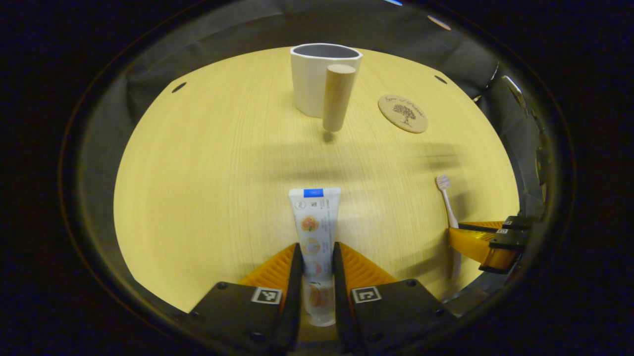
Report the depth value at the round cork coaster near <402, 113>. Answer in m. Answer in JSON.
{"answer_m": 0.201}

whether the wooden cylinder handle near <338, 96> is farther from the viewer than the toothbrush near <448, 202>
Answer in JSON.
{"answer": false}

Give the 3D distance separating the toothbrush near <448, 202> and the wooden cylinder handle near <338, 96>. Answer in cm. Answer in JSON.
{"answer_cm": 20.1}

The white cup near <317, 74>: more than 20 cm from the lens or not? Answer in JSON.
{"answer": false}

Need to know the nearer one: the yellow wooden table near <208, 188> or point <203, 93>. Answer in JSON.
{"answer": "yellow wooden table near <208, 188>"}

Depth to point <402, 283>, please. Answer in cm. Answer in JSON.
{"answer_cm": 6.2}

